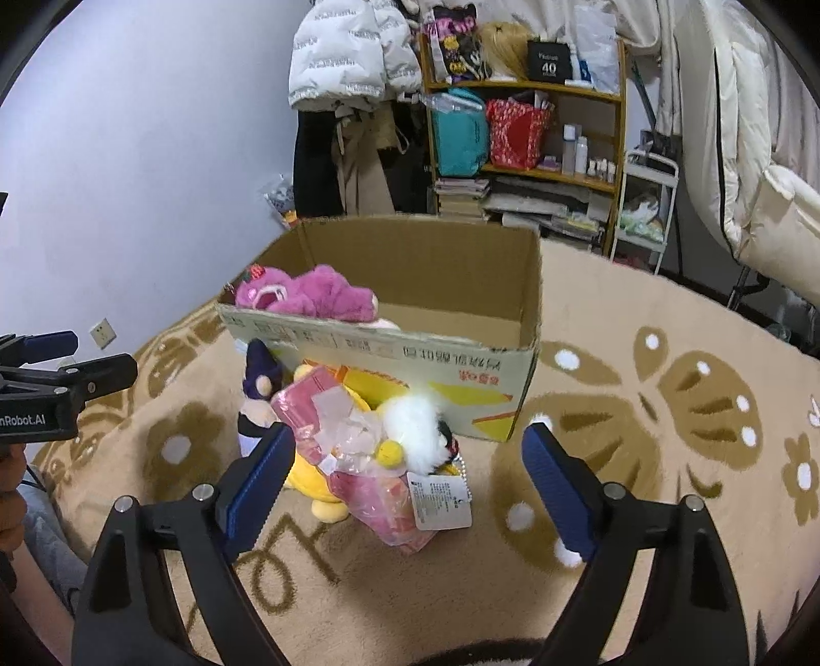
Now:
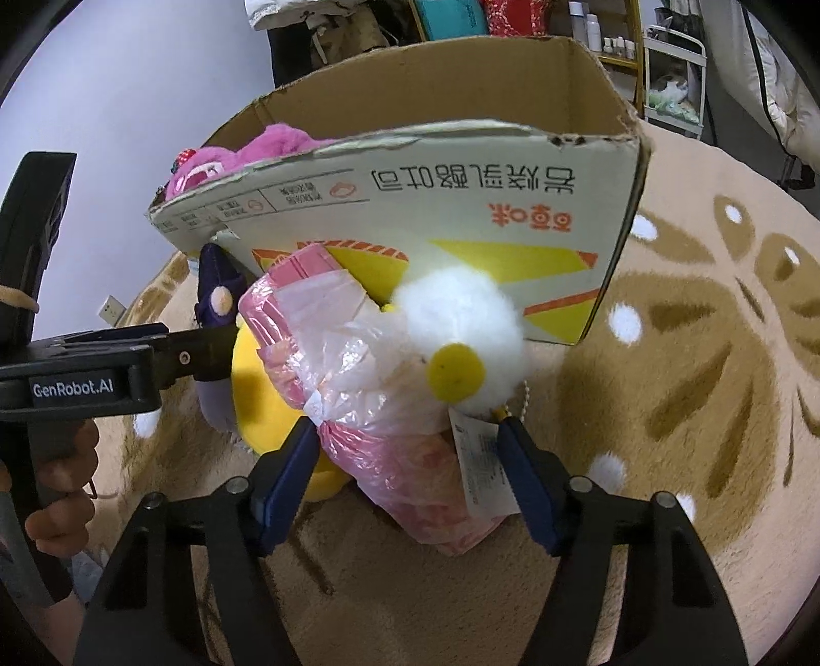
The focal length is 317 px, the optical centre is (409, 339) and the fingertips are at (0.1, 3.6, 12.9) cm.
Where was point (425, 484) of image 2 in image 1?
[392, 505]
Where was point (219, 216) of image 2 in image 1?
[289, 334]
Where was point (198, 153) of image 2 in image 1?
[267, 273]
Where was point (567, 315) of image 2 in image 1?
[497, 424]
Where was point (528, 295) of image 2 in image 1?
[475, 413]
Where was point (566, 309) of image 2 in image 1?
[496, 421]
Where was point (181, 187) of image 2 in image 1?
[254, 298]
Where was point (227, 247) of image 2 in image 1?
[278, 350]
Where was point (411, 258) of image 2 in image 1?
[411, 387]
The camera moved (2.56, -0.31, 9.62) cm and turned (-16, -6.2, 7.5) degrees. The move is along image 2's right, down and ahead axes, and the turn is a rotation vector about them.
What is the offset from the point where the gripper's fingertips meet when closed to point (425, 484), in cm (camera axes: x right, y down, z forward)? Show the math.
Same point in image 1: (392, 505)
Lens distortion: too large to triangulate
Estimated depth ≈ 10.4 cm
Right of the camera ≈ 0.6 cm
Down from the camera ≈ 5.1 cm
From the fingertips = (right, down, depth) − fingertips = (0.6, 5.1, 10.4) − (0.1, 3.6, 12.9) = (0.5, 1.5, -2.5) cm
Would the fingertips close on that exact spot? maybe
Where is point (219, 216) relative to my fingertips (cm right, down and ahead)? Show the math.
Same point in image 1: (289, 334)
Lens distortion: too large to triangulate
Estimated depth ≈ 11.9 cm
Right of the camera ≈ -8.8 cm
Down from the camera ≈ -5.7 cm
From the fingertips = (right, down, depth) − fingertips = (-8.8, -5.7, 11.9) − (0.1, 3.6, 12.9) = (-8.9, -9.3, -1.0) cm
Would the fingertips close on that exact spot? no
